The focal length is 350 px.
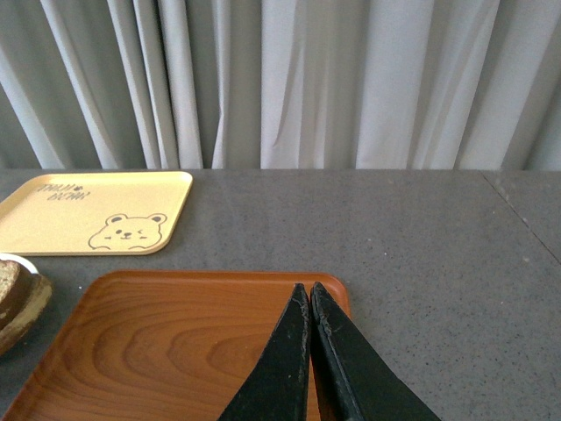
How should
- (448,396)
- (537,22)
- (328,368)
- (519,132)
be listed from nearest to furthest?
(328,368) → (448,396) → (537,22) → (519,132)

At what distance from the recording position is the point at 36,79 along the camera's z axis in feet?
2.025

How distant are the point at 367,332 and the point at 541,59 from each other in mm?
504

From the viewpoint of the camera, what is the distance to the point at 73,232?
20.57 inches

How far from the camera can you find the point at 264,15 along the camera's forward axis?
0.519 m

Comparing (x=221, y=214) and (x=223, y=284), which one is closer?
(x=223, y=284)

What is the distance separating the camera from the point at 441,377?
1.079 ft

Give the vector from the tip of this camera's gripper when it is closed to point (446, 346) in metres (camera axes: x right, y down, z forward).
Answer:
(0.162, 0.113, 0.255)

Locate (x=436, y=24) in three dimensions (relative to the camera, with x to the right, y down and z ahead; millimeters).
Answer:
(229, -280, 508)

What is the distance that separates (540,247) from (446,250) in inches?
5.20

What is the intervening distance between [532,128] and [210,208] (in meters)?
0.595

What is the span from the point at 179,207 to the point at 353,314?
32.1cm

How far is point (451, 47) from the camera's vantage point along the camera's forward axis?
52.5 cm

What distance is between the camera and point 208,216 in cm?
55.2

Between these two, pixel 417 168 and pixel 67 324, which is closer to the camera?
pixel 67 324

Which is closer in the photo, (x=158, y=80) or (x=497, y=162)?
(x=158, y=80)

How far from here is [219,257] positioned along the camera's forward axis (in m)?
0.472

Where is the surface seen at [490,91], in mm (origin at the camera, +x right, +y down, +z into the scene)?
(349, -205, 575)

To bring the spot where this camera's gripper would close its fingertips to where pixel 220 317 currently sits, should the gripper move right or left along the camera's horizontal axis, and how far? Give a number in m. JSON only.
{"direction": "left", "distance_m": 0.075}

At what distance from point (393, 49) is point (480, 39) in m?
0.125

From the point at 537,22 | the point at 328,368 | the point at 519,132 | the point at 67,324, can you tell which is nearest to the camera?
the point at 328,368

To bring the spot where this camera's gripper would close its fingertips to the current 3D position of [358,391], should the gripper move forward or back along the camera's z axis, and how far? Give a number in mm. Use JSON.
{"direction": "back", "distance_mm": 39}

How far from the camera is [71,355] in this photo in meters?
0.351

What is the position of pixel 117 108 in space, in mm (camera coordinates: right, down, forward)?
(-307, -199, 649)

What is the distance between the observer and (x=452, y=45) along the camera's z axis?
0.522 metres

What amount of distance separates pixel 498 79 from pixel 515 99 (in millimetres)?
47

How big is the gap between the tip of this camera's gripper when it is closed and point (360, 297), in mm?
330
